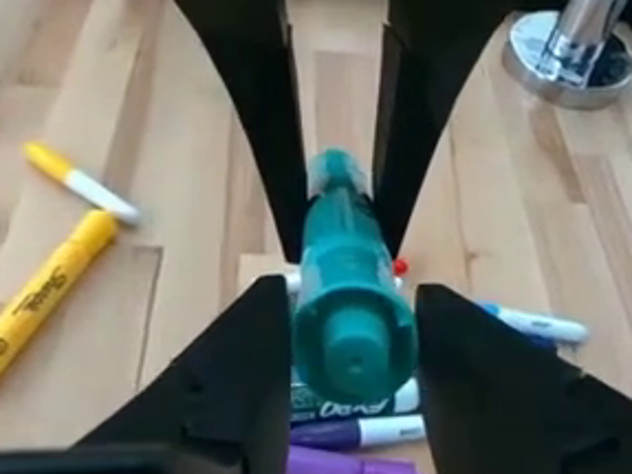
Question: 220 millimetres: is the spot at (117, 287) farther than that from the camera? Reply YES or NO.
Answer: YES.

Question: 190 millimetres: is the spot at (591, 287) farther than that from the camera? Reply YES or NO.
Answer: YES.

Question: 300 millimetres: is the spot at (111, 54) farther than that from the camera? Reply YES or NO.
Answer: YES.

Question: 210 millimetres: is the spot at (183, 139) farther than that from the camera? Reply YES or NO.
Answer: YES.

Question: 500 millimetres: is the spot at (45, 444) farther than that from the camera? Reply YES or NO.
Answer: NO.

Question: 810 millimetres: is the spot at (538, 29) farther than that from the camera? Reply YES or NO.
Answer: NO.

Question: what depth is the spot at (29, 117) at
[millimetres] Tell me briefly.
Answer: About 454 millimetres.

